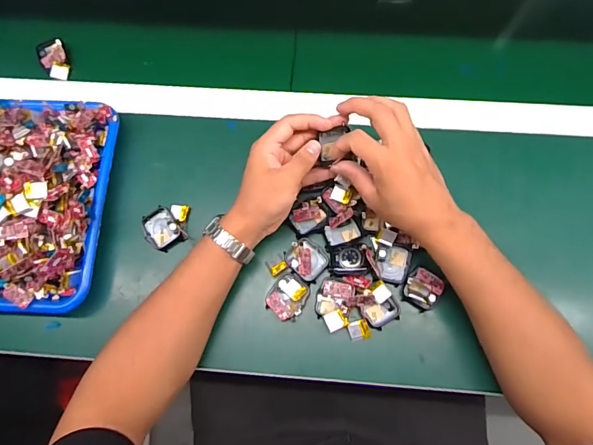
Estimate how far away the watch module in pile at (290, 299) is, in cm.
45.0
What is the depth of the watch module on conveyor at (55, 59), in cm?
54.3
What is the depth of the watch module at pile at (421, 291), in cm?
44.0
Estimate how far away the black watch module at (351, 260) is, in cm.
44.8
